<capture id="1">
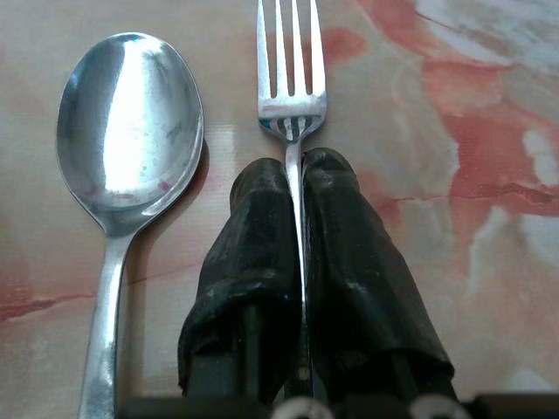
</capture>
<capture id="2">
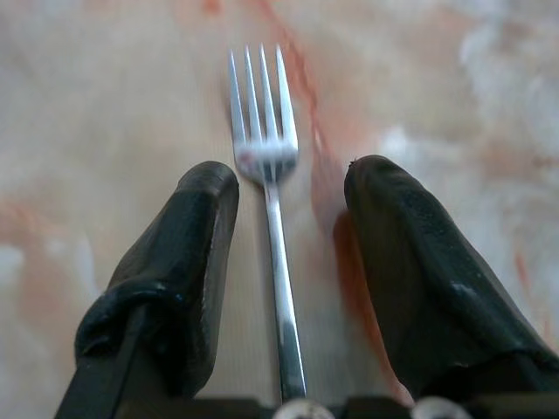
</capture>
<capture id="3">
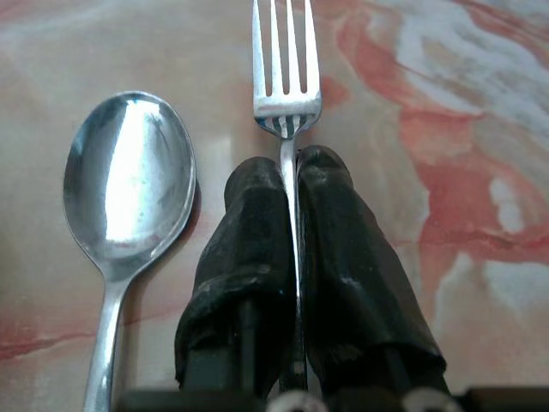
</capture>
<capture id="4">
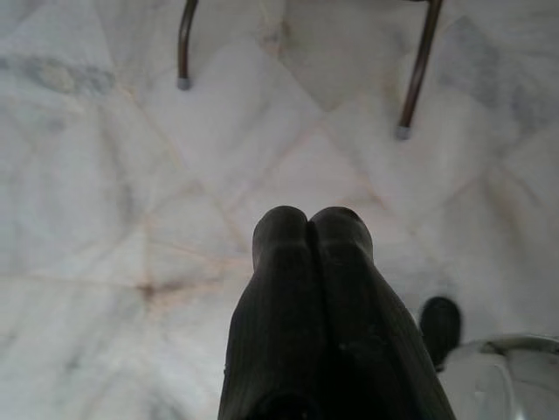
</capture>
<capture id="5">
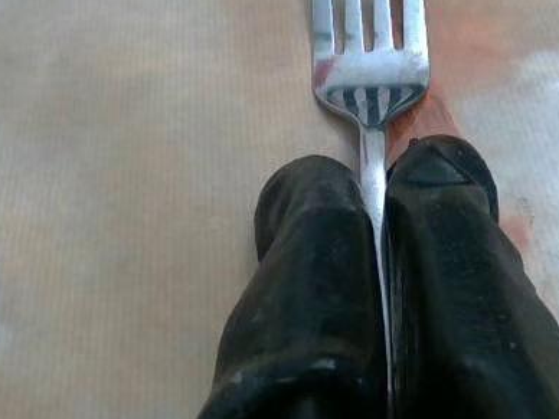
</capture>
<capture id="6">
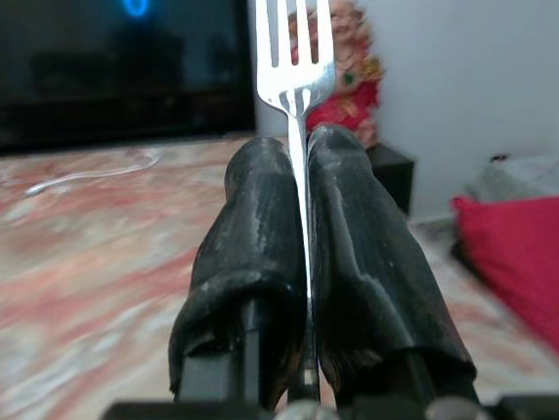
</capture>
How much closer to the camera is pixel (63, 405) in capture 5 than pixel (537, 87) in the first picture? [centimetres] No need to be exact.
4 cm
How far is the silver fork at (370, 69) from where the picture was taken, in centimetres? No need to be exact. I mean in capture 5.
11 cm
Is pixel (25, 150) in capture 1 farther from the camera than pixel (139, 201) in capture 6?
nope
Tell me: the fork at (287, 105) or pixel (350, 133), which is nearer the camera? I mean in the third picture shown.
the fork at (287, 105)
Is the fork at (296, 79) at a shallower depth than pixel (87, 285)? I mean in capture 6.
yep
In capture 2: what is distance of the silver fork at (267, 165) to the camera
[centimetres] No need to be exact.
12 cm
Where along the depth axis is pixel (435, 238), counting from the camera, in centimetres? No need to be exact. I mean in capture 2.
6 cm
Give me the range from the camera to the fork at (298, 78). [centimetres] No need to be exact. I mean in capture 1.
13 cm
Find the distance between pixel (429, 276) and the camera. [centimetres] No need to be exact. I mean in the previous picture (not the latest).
6 cm
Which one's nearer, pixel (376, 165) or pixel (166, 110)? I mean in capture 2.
pixel (376, 165)
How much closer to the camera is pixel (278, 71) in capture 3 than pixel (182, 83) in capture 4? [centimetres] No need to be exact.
53 cm
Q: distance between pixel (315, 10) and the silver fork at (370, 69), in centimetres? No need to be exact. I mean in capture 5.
2 cm
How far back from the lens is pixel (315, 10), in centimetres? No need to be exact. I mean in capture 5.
12 cm
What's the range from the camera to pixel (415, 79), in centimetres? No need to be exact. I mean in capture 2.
14 cm
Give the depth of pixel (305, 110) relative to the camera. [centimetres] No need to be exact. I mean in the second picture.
13 cm
